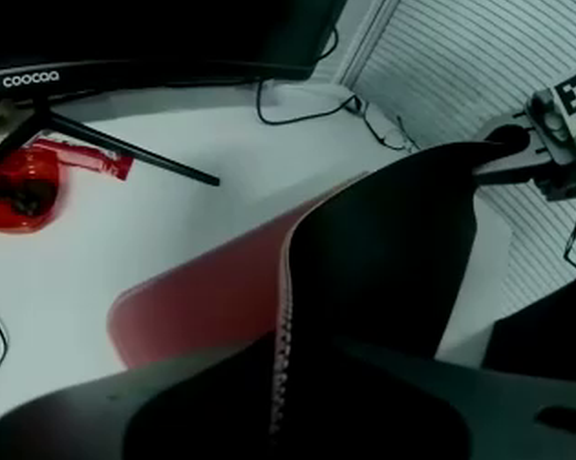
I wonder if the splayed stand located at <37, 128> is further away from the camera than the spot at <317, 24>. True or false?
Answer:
False.
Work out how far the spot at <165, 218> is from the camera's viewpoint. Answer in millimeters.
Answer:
253 mm.
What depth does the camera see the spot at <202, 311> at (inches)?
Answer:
8.4 in.
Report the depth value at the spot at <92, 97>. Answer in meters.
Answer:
0.312 m.
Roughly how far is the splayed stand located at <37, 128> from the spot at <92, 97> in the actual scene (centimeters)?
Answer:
12.0 cm.
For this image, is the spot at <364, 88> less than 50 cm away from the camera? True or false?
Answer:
False.
